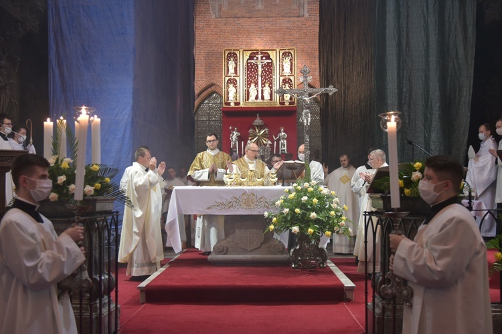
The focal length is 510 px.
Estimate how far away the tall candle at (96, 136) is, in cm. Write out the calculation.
Edges: (95, 114), (96, 163)
Physical size ≈ 37.3 cm
Size in the image = √((96 − 95)² + (163 − 114)²) = 49 px
Distance from the camera = focal length × physical size ÷ size in the image = 510 × 37.3 ÷ 49 = 388.2 cm
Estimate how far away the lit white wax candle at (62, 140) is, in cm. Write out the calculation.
Edges: (61, 116), (62, 158)
Physical size ≈ 33.1 cm
Size in the image = √((62 − 61)² + (158 − 116)²) = 42 px
Distance from the camera = focal length × physical size ÷ size in the image = 510 × 33.1 ÷ 42 = 401.9 cm
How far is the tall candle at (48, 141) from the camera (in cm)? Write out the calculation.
Edges: (48, 117), (48, 159)
Physical size ≈ 32.2 cm
Size in the image = 159 − 117 = 42 px
Distance from the camera = focal length × physical size ÷ size in the image = 510 × 32.2 ÷ 42 = 391.0 cm
